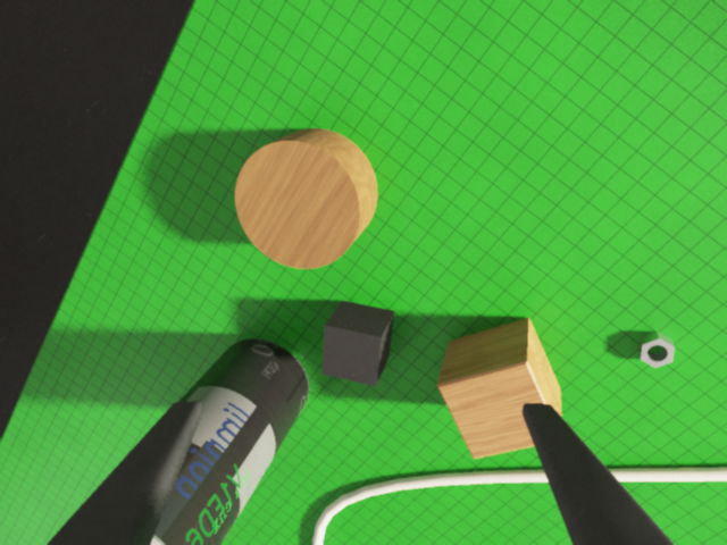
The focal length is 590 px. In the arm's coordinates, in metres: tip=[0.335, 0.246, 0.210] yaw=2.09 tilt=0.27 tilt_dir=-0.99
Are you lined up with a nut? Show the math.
Nut: pixel (658, 357)
Spot straight below the gripper: (445, 224)
Gap right in the image ≈ 0.099 m
Gap up in the image ≈ -0.051 m
Image right, in the arm's axes = (cos(yaw), sin(yaw)) = (cos(2.09), sin(2.09)) = (-0.496, 0.868)
Image up, in the arm's axes = (-sin(yaw), cos(yaw)) = (-0.868, -0.496)
Move = gap right × image right + gap up × image up = 0.099 × (-0.496, 0.868) + (-0.051) × (-0.868, -0.496) = (-0.005, 0.111) m
New position = tip + move = (0.335, 0.246) + (-0.005, 0.111) = (0.330, 0.357) m
Distance to move = √((-0.005)² + 0.111²) = 0.111 m
Lined up (within 0.02 m)? 0.111 ≥ 0.02, so no
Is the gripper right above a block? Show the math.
Block: pixel (357, 342)
Spot straight below the gripper: (445, 224)
Gap right in the image ≈ -0.033 m
Gap up in the image ≈ -0.051 m
Image right, in the arm's axes = (cos(yaw), sin(yaw)) = (cos(2.09), sin(2.09)) = (-0.496, 0.868)
Image up, in the arm's axes = (-sin(yaw), cos(yaw)) = (-0.868, -0.496)
Move = gap right × image right + gap up × image up = -0.033 × (-0.496, 0.868) + (-0.051) × (-0.868, -0.496) = (0.061, -0.003) m
New position = tip + move = (0.335, 0.246) + (0.061, -0.003) = (0.396, 0.243) m
Distance to move = √(0.061² + (-0.003)²) = 0.061 m
Lined up (within 0.02 m)? 0.061 ≥ 0.02, so no
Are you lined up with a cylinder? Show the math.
Cylinder: pixel (306, 198)
Spot straight below the gripper: (445, 224)
Gap right in the image ≈ -0.055 m
Gap up in the image ≈ 0.016 m
Image right, in the arm's axes = (cos(yaw), sin(yaw)) = (cos(2.09), sin(2.09)) = (-0.496, 0.868)
Image up, in the arm's axes = (-sin(yaw), cos(yaw)) = (-0.868, -0.496)
Move = gap right × image right + gap up × image up = -0.055 × (-0.496, 0.868) + 0.016 × (-0.868, -0.496) = (0.013, -0.056) m
New position = tip + move = (0.335, 0.246) + (0.013, -0.056) = (0.348, 0.190) m
Distance to move = √(0.013² + (-0.056)²) = 0.057 m
Lined up (within 0.02 m)? 0.057 ≥ 0.02, so no
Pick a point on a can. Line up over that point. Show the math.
Can: pixel (232, 438)
Spot straight below the gripper: (445, 224)
Gap right in the image ≈ -0.075 m
Gap up in the image ≈ -0.079 m
Image right, in the arm's axes = (cos(yaw), sin(yaw)) = (cos(2.09), sin(2.09)) = (-0.496, 0.868)
Image up, in the arm's axes = (-sin(yaw), cos(yaw)) = (-0.868, -0.496)
Move = gap right × image right + gap up × image up = -0.075 × (-0.496, 0.868) + (-0.079) × (-0.868, -0.496) = (0.106, -0.026) m
New position = tip + move = (0.335, 0.246) + (0.106, -0.026) = (0.441, 0.220) m
Distance to move = √(0.106² + (-0.026)²) = 0.109 m
Lined up already (within 0.02 m)? 0.109 ≥ 0.02, so no
